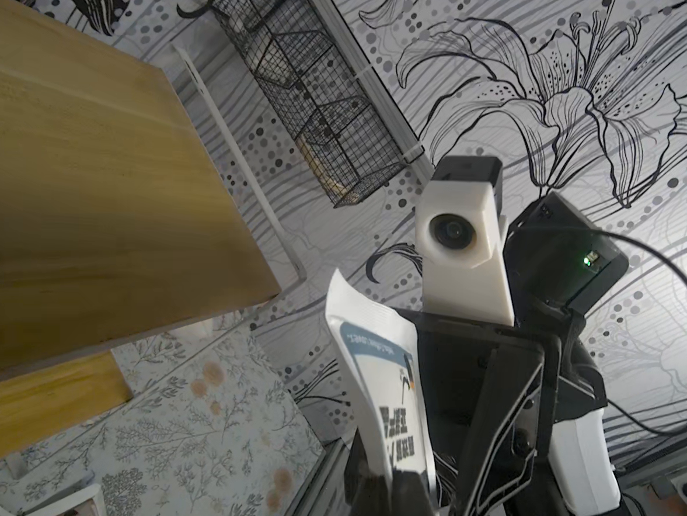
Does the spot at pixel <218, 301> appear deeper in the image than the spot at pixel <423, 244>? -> Yes.
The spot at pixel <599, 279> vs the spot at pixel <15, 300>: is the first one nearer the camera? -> No.
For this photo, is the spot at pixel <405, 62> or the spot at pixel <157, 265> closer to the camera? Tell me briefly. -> The spot at pixel <157, 265>, I think.
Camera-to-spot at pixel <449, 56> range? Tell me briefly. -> About 684 mm.
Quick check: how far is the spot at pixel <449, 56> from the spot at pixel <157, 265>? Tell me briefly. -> Best guess: 638 mm.
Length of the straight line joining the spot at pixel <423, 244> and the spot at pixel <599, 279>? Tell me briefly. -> approx 139 mm
